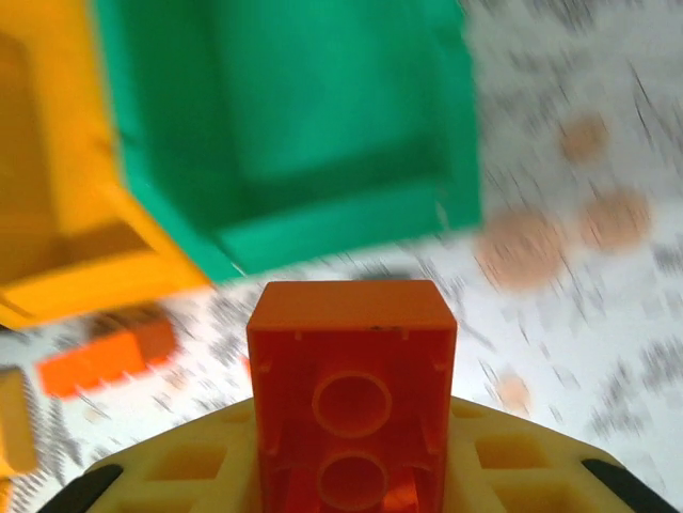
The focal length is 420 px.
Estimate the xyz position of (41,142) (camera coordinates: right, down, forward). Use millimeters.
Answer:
(-179, -67, 242)

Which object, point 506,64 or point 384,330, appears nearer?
point 384,330

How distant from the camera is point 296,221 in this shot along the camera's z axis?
167mm

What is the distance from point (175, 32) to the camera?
0.597ft

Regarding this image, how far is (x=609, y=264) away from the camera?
182 millimetres

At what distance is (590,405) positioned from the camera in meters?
0.18

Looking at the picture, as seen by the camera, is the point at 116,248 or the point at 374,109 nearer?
the point at 374,109

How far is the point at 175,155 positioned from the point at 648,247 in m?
0.20

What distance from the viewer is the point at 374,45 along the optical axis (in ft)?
0.66

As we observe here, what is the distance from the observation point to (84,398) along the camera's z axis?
248 millimetres

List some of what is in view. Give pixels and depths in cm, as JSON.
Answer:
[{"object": "small red-orange studded plastic brick", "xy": [351, 397], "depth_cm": 6.6}, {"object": "blurred green plastic bin", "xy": [289, 128], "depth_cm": 21.1}]

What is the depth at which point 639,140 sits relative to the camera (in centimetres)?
17.8

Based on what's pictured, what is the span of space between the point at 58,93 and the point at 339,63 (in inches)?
6.72

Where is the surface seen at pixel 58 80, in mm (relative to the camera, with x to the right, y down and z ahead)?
(-169, -103, 243)

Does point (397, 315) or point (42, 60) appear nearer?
point (397, 315)

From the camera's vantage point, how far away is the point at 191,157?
173 millimetres

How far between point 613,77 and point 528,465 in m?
0.18

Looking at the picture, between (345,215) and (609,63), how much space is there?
13.5 cm
